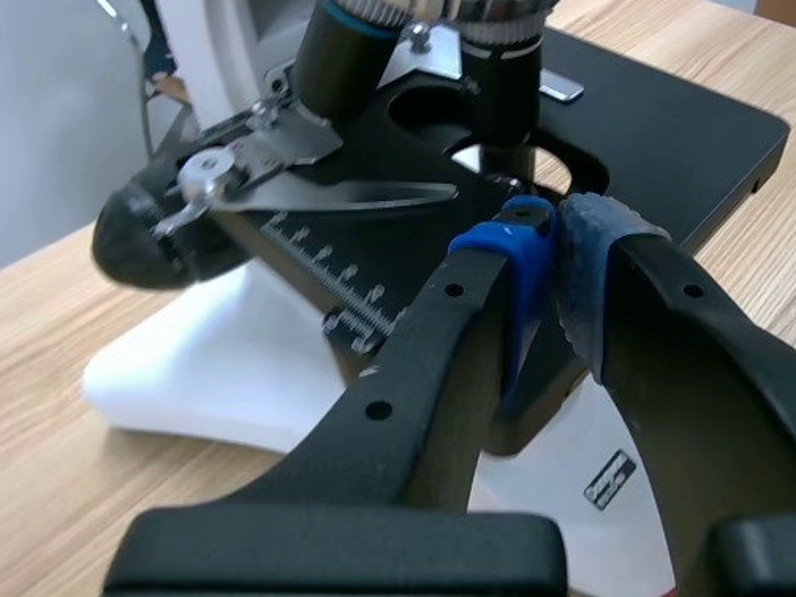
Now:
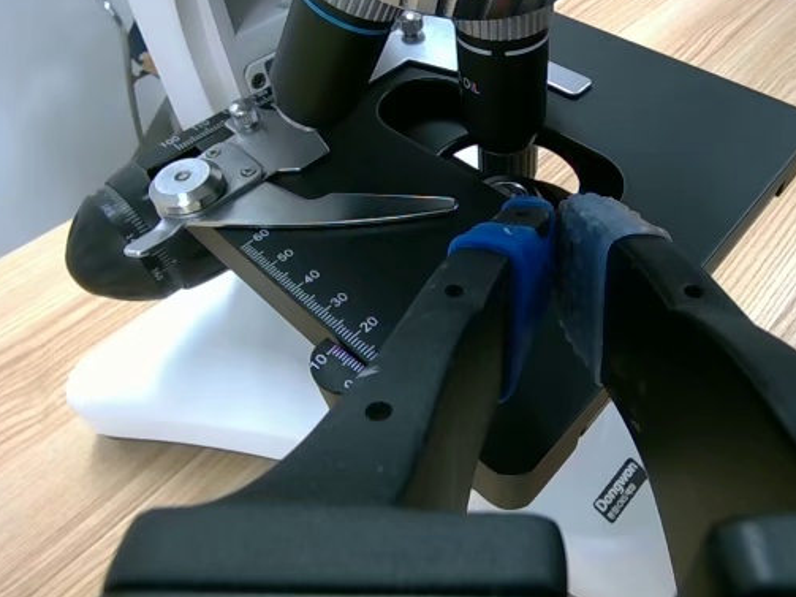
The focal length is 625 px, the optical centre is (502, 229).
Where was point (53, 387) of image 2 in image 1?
[66, 382]
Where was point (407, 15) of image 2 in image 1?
[415, 26]
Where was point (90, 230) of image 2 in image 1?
[117, 221]
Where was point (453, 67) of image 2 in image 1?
[456, 72]
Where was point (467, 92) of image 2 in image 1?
[468, 93]
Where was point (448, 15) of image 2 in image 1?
[452, 19]
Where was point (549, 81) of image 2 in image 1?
[544, 86]
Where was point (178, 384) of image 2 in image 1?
[189, 376]
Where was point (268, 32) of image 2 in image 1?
[287, 41]
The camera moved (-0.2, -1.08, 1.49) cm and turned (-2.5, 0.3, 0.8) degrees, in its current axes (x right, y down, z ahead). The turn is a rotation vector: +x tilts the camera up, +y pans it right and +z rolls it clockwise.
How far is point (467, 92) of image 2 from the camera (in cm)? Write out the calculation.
Same point in image 1: (468, 93)
Lens distortion: small
Without the rotation = (468, 93) rotated by (2.5, -0.3, -0.8) degrees = (462, 65)
Shift in y = 65 - 92 = -27 px
Pixels from centre = 65 - 229 = -164 px
Depth = (focal length * move down - pixels from centre * move ahead) / shift = (625 * (-1.08) - (-164) * 1.49) / (-27) = (-675 - (-244.36)) / (-27) = -430.64 / (-27) = 15.9 cm
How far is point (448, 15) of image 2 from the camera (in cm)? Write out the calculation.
Same point in image 1: (452, 19)
Lens distortion: small
Without the rotation = (452, 19) rotated by (2.5, -0.3, -0.8) degrees = (445, -11)
Shift in y = -11 - 15 = -26 px
Pixels from centre = -11 - 229 = -240 px
Depth = (focal length * move down - pixels from centre * move ahead) / shift = (625 * (-1.08) - (-240) * 1.49) / (-26) = (-675 - (-357.6)) / (-26) = -317.4 / (-26) = 12.2 cm
